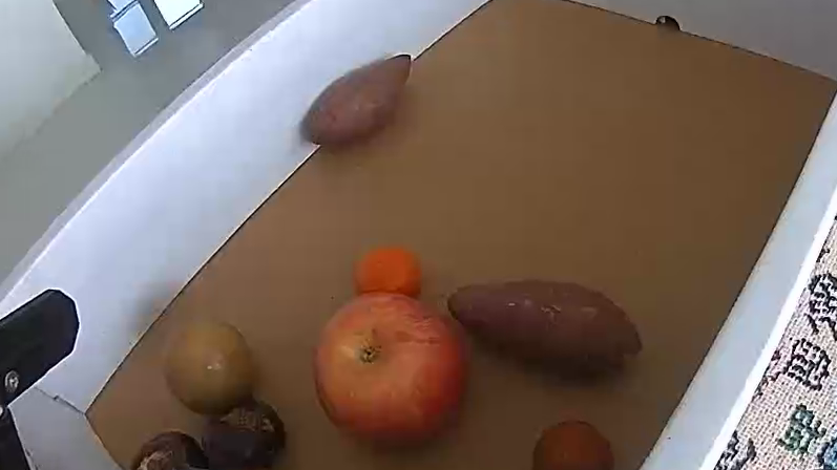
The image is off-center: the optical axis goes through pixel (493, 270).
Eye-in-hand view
Hey, could you tell me where the sweet potato sits relative to the gripper camera? Give me x, y, z in cm, with the axes defined as x right, y down, z forward. Answer: (1.6, 1.4, 26.5)
The camera defines the axes x right, y down, z forward. What's the position of the red apple relative to it in cm? Answer: (-4.5, 3.0, 24.7)
